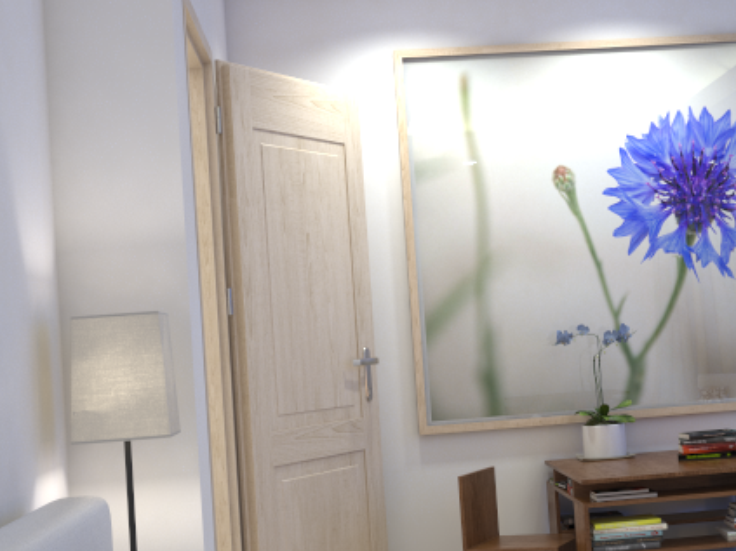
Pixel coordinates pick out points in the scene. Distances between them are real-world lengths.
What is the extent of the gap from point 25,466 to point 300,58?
2958mm

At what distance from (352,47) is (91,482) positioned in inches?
104

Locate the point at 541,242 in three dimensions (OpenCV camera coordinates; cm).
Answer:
(67, -13, 585)

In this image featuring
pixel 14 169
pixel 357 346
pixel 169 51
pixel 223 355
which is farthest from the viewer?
pixel 357 346

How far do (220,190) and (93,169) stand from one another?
124 cm

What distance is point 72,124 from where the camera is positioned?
374cm

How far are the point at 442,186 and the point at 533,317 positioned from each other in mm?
604

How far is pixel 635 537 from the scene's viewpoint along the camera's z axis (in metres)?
4.92

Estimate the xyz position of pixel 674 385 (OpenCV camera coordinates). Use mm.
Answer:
(1173, 421, 5833)

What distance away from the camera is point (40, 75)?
366 cm

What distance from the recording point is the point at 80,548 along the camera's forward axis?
2.80m

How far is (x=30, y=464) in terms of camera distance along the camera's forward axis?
3.27m

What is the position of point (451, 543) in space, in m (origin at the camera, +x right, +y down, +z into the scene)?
(0.32, 1.01, 5.80)

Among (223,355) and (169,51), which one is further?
(223,355)

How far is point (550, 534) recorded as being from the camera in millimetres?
5497

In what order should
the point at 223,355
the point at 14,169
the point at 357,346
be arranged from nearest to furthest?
1. the point at 14,169
2. the point at 223,355
3. the point at 357,346

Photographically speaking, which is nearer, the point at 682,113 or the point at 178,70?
the point at 178,70

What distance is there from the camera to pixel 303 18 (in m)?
5.89

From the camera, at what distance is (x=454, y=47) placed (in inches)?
231

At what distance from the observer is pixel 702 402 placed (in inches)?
230

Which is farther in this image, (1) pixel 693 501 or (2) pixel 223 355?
(1) pixel 693 501

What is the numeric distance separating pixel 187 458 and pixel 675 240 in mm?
2746

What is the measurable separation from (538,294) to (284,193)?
3.83ft
